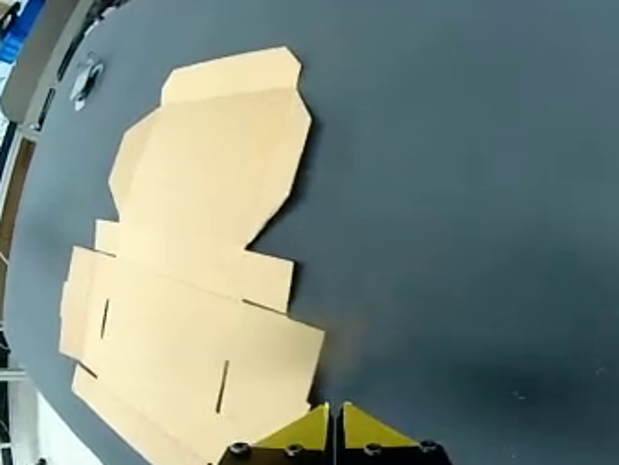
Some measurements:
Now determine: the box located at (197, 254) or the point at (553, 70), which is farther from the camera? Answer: box located at (197, 254)
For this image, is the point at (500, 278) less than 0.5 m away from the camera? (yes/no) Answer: Yes
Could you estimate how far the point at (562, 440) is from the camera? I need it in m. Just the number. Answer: 0.156
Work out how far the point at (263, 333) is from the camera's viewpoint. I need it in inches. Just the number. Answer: 10.6
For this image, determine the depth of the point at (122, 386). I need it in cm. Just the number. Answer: 34.5
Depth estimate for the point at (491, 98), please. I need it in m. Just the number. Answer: 0.222
